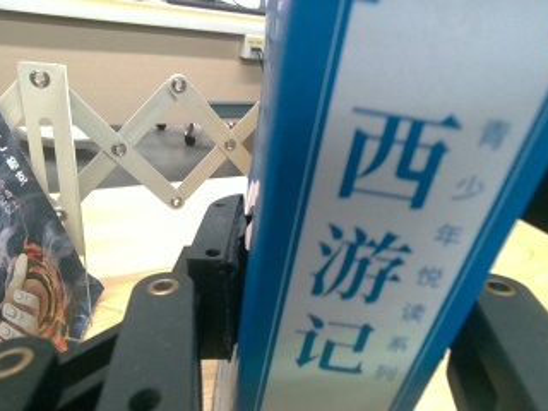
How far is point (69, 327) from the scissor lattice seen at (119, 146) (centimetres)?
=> Roughly 12 centimetres.
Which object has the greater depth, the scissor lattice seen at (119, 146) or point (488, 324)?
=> The scissor lattice seen at (119, 146), I'd say.
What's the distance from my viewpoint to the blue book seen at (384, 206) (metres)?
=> That's 0.05 metres.
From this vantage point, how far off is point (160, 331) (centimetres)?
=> Looks like 6 centimetres.
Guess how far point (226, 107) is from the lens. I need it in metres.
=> 1.56 metres from the camera.
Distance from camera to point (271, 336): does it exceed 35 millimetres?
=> Yes.
